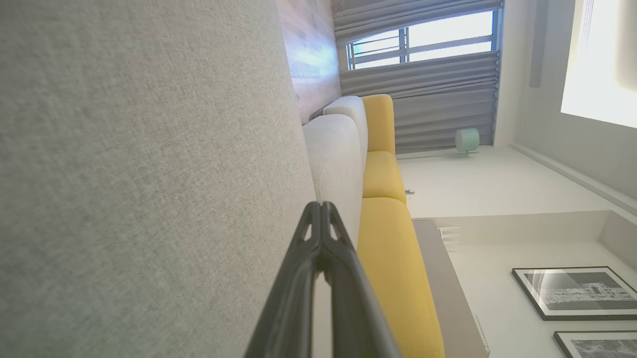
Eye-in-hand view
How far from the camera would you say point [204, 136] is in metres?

0.16 m

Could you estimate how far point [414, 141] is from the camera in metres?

3.58 m

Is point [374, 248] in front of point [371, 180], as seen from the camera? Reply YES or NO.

YES

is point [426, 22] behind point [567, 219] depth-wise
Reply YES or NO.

YES

